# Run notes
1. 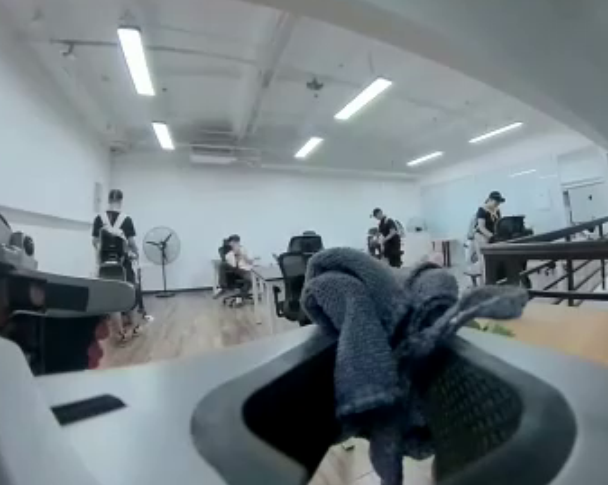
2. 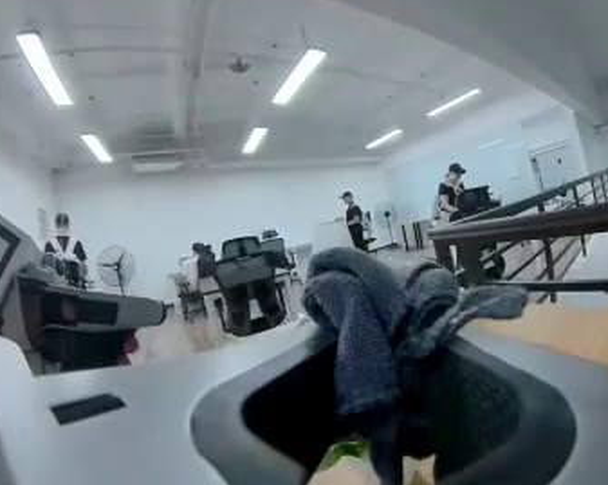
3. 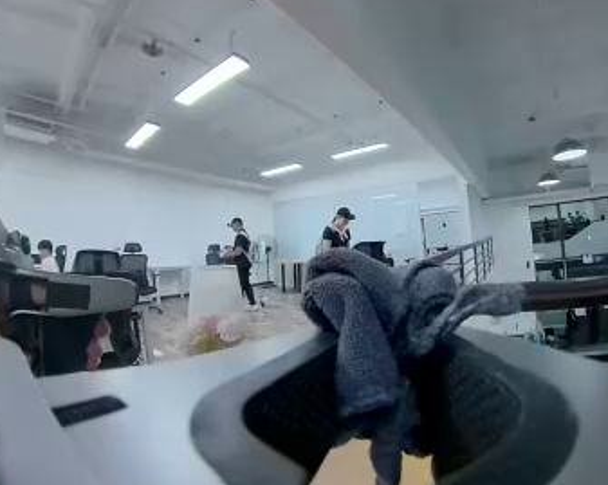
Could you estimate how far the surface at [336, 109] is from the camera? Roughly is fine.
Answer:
4.4 m
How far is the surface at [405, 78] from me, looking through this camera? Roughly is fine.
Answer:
1.4 m
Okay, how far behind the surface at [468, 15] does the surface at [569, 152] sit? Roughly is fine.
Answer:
0.5 m
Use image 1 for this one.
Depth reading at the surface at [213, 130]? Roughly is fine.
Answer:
5.4 m
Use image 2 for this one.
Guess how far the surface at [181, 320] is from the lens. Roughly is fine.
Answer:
4.6 m
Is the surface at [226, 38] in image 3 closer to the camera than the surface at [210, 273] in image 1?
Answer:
Yes
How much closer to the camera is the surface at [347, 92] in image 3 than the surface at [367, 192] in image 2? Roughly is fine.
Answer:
2.7 m
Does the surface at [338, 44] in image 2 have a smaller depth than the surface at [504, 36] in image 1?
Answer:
No
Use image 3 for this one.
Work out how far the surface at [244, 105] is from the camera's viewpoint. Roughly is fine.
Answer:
4.3 m
